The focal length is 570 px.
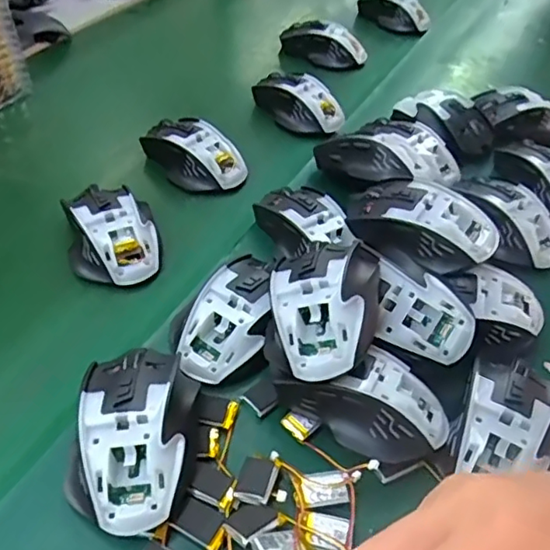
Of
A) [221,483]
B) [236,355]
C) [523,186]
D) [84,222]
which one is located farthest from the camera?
[523,186]

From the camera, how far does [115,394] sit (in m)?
0.34

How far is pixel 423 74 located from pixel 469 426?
1.777ft

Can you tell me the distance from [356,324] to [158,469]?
14.2cm

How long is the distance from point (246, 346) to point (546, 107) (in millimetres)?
485

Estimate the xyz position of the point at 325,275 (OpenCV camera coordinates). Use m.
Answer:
(0.032, 0.000, 0.365)

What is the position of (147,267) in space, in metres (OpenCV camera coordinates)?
(-0.104, -0.006, 0.469)

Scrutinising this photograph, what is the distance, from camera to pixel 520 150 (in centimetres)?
58.5

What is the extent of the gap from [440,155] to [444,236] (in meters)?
0.19

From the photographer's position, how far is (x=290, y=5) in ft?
4.79

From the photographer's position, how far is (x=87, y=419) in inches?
12.94

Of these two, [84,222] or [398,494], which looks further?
[84,222]

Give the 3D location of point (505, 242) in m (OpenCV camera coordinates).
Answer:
(0.200, -0.028, 0.500)

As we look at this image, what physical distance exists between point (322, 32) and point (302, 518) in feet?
2.10

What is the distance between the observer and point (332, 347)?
349mm

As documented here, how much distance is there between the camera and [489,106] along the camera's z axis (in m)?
0.65

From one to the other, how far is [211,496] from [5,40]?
1.791 ft

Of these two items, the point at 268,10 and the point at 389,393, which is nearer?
the point at 389,393

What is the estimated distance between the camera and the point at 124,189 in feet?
1.67

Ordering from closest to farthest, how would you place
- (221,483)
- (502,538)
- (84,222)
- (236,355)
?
(502,538), (221,483), (236,355), (84,222)

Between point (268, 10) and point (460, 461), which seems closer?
point (460, 461)

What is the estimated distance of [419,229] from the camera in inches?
16.40

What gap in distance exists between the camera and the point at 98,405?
13.13 inches
